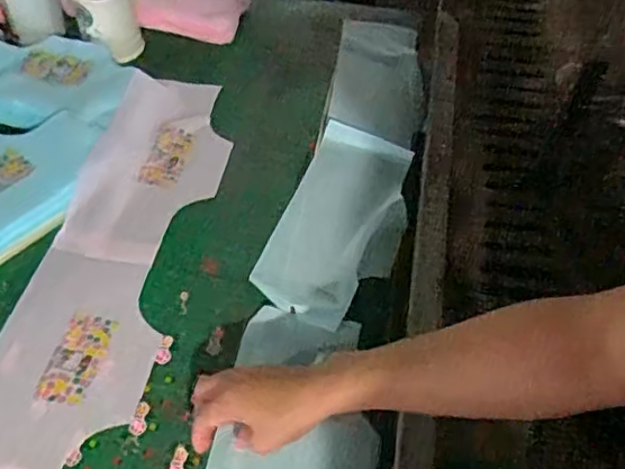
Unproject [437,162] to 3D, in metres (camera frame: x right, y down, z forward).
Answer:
(0.186, -0.107, 0.943)

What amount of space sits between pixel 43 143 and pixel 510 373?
2.046 ft

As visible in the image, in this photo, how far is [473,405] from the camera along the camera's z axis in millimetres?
499

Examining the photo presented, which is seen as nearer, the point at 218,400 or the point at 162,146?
the point at 218,400

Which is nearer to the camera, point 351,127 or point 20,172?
point 20,172

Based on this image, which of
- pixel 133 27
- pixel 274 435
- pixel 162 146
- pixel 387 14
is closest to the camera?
pixel 274 435

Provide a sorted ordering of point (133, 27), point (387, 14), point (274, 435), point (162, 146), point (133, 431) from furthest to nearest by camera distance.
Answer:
1. point (387, 14)
2. point (133, 27)
3. point (162, 146)
4. point (133, 431)
5. point (274, 435)

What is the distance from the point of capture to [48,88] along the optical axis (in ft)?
2.837

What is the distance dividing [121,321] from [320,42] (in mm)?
539

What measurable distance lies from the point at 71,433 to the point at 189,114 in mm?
442

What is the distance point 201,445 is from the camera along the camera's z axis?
60.4 cm

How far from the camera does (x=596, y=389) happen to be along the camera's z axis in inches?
17.52

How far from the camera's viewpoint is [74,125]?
83.1 cm

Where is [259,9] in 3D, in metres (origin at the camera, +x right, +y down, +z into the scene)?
(-0.085, -0.362, 1.034)

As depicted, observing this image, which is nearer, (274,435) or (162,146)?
(274,435)

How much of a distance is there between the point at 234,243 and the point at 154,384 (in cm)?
19.8

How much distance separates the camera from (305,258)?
75.4cm

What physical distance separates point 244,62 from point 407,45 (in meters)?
0.257

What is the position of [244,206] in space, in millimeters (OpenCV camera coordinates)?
(-87, -36, 825)

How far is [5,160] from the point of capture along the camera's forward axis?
78.1 centimetres

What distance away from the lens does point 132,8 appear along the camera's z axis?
3.114 ft

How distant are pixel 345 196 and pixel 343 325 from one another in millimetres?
189

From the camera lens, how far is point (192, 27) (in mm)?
981
